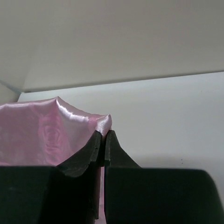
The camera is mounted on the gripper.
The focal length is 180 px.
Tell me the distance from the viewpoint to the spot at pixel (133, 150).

56.6 cm.

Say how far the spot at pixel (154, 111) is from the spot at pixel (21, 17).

47.0 cm or so.

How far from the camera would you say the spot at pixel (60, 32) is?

Its depth is about 51.4 cm.

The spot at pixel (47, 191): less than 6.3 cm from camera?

Yep

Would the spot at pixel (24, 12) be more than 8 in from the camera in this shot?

Yep

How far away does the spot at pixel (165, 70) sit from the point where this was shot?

Its depth is about 61.1 cm.

